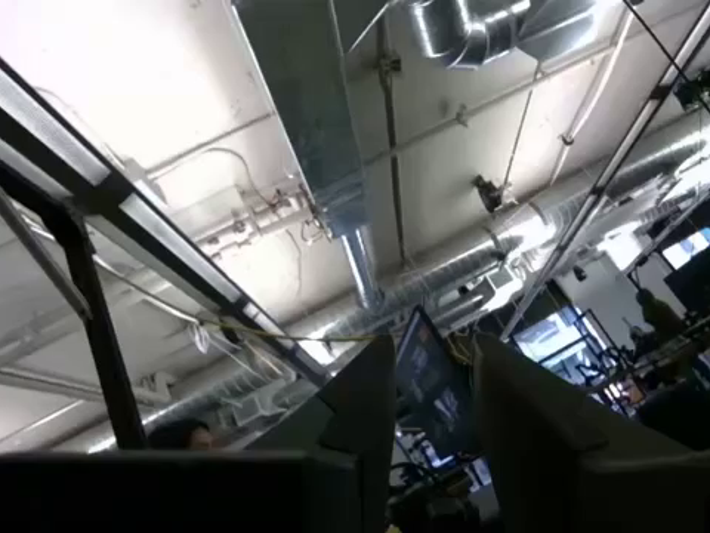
Between pixel (536, 397) and pixel (542, 305), the lens is nearest to pixel (536, 397).
A string stretched from pixel (53, 36) to pixel (542, 305) would measure 16.5 feet.
Between pixel (534, 145) and pixel (53, 36), the lens is nearest to pixel (53, 36).
From where the picture was taken, pixel (354, 256) is about 12.3 feet away.
The nearer to the camera, of pixel (514, 267) and pixel (707, 262), is pixel (707, 262).
In the real scene, pixel (514, 267) and pixel (354, 256) are separated by 7.1 feet, point to point.
